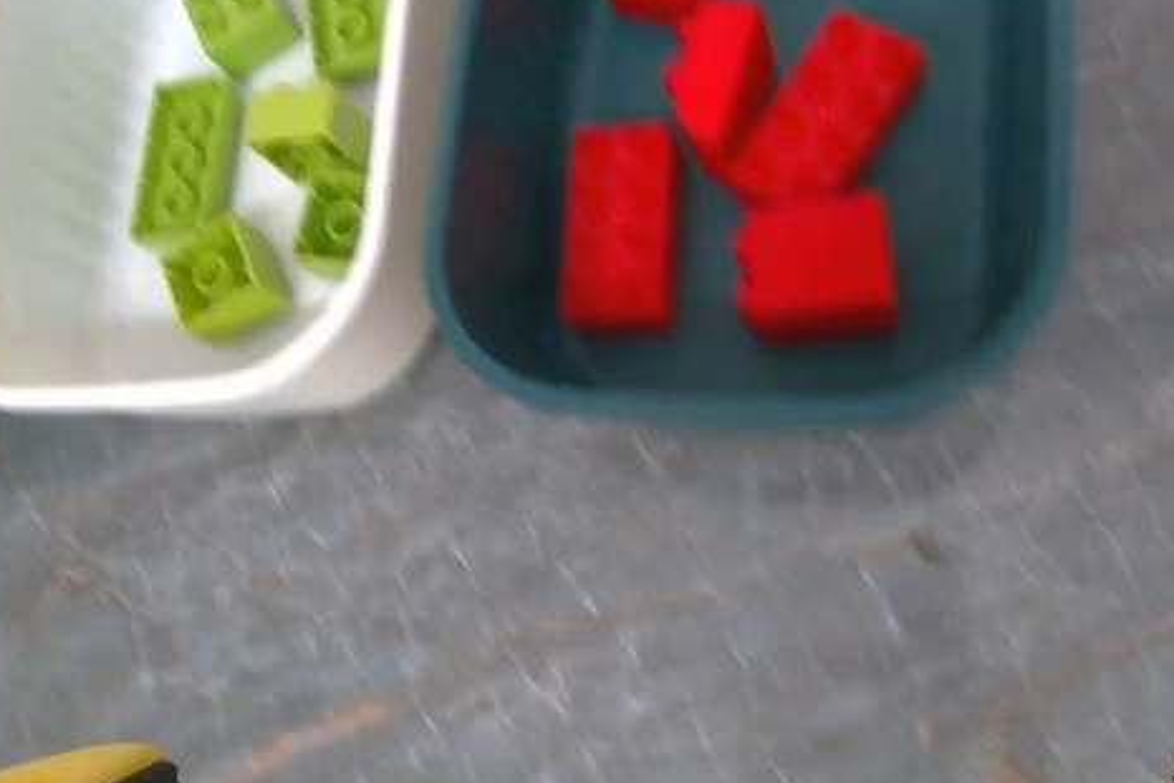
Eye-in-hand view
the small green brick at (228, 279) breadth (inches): 1.5
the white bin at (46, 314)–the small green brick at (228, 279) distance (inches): 2.7
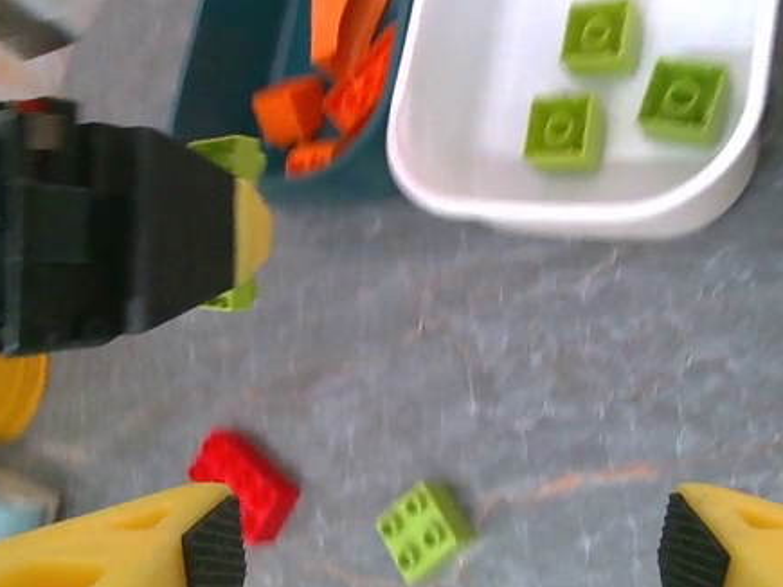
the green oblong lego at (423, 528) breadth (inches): 1.4
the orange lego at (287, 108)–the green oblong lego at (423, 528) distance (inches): 10.0
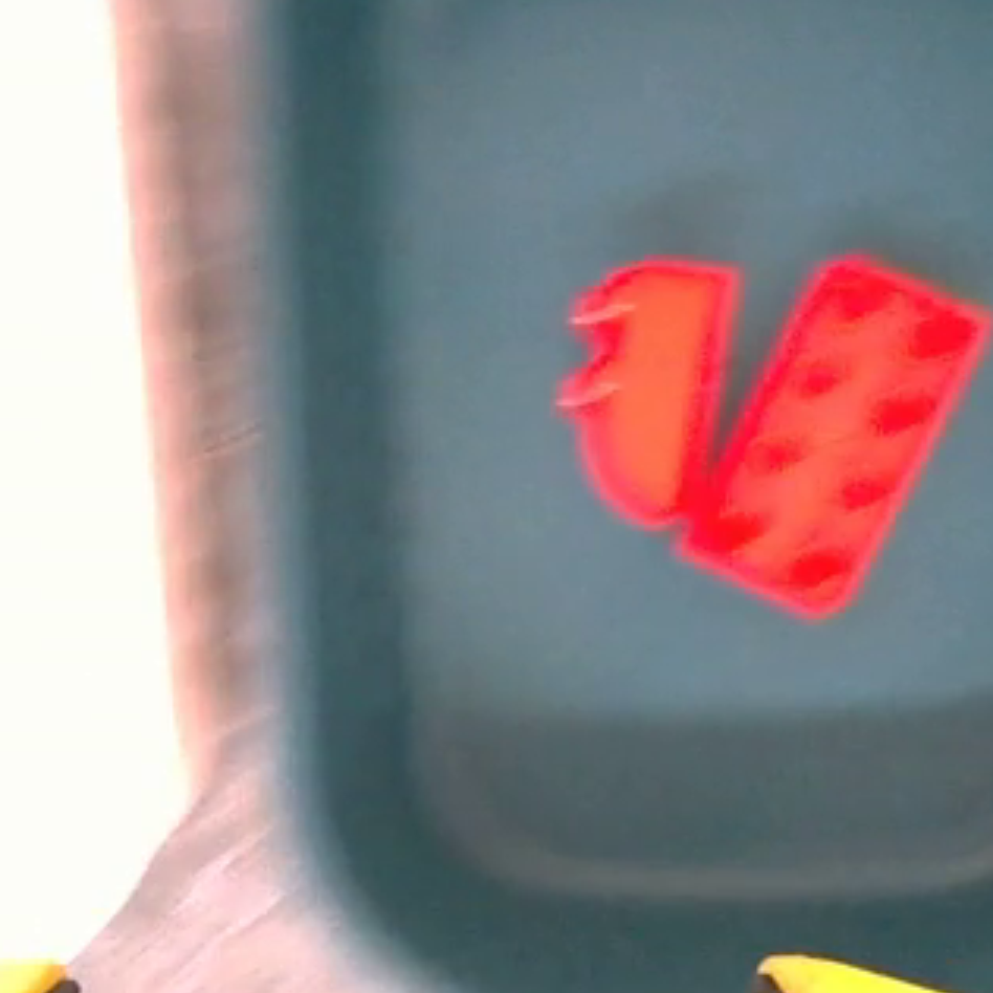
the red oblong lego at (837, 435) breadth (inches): 1.4
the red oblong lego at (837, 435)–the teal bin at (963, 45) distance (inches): 3.5
